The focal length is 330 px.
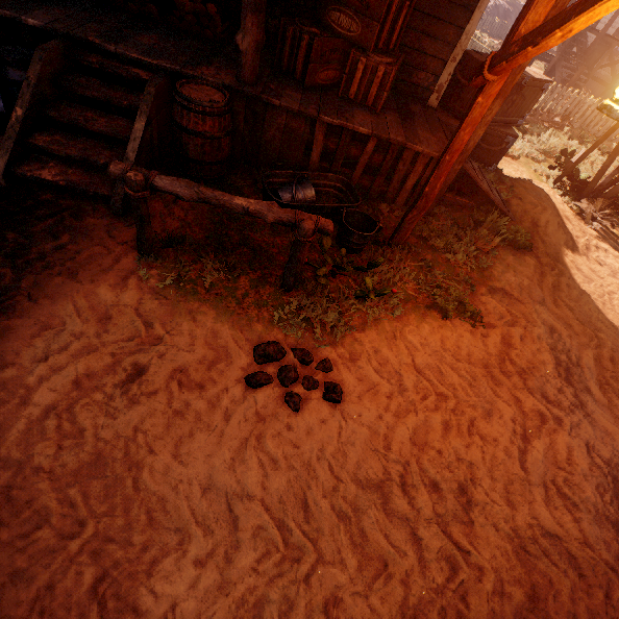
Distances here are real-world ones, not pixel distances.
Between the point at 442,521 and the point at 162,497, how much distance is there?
7.00 feet

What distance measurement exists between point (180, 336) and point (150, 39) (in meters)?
4.13

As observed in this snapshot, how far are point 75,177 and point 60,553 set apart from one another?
3510 mm

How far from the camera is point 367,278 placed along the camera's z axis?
3.94 metres

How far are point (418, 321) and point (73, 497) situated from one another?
351 centimetres

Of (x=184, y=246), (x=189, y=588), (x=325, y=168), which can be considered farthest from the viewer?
(x=325, y=168)

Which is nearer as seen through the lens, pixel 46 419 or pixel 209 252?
pixel 46 419

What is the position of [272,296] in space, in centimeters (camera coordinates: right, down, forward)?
(-40, -14, 357)

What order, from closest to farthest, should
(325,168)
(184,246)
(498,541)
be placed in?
(498,541), (184,246), (325,168)

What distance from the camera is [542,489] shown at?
305 cm

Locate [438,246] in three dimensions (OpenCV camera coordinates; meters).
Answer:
(1.93, -0.94, 5.03)

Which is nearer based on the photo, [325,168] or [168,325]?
[168,325]

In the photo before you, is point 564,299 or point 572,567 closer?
point 572,567

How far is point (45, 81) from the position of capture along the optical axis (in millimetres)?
3687

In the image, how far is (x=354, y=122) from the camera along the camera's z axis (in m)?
4.49

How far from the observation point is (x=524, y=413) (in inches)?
140

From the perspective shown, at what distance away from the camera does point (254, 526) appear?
2.26 m

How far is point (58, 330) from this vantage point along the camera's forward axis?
9.01 feet

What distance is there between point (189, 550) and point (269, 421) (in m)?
0.99

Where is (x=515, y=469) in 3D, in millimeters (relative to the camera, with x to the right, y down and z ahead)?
(1909, 1487, 3094)

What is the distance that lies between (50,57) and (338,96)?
350 cm

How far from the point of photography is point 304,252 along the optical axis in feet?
10.7

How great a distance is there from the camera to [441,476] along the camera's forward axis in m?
2.85
